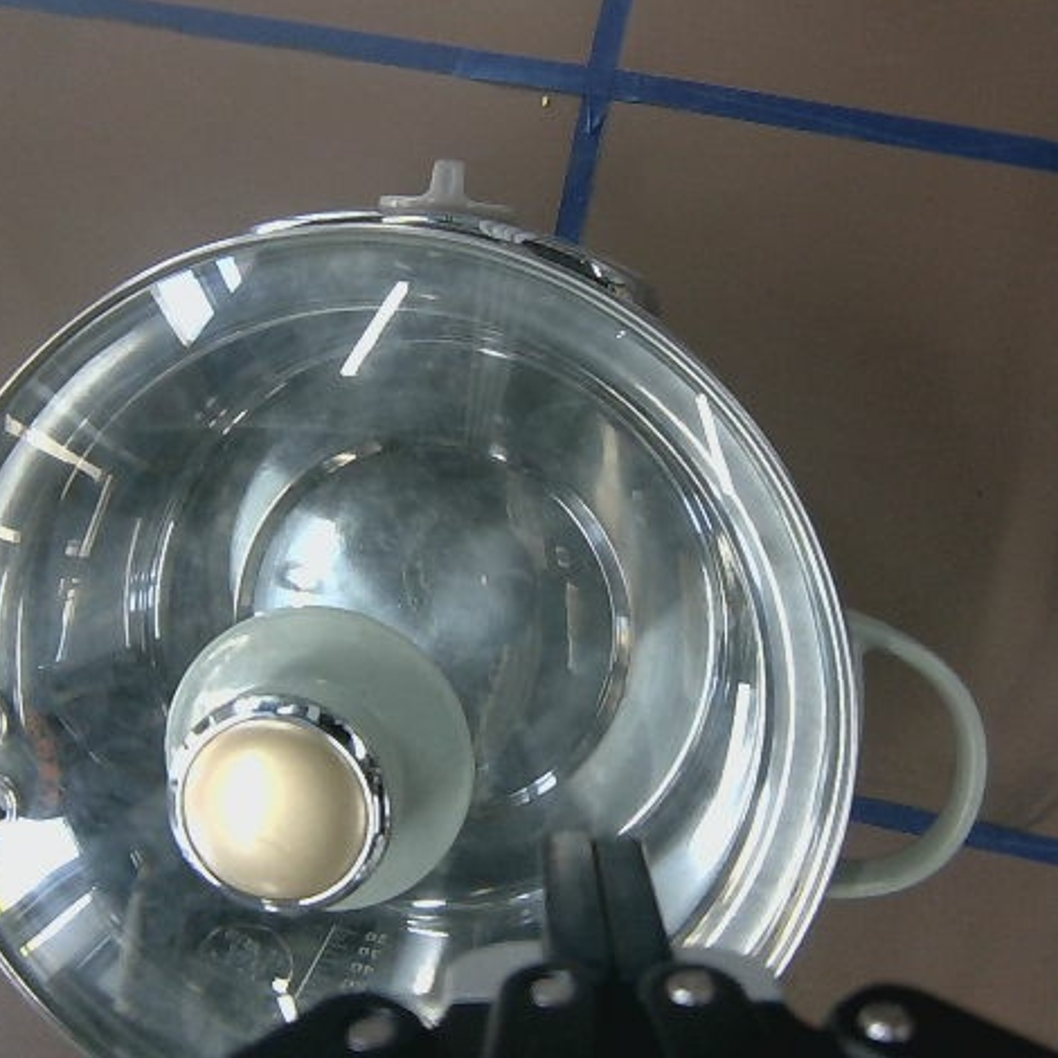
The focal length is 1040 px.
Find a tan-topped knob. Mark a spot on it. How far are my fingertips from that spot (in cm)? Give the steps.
Where the fingertips would meet: pixel (590, 902), depth ~ 16.0 cm
Tan-topped knob: pixel (278, 800), depth ~ 20.1 cm
Forward = object depth - fingertip depth = 20.1 - 16.0 = 4.1 cm
Right of the fingertips ~ -5.8 cm
Down from the fingertips ~ -0.4 cm
Distance = sqrt(forward**2 + right**2 + down**2) = sqrt(4.1**2 + (-5.8)**2 + (-0.4)**2) = 7.1 cm
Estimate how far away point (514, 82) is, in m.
0.364
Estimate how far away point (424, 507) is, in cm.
31.7
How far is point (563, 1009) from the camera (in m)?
0.109
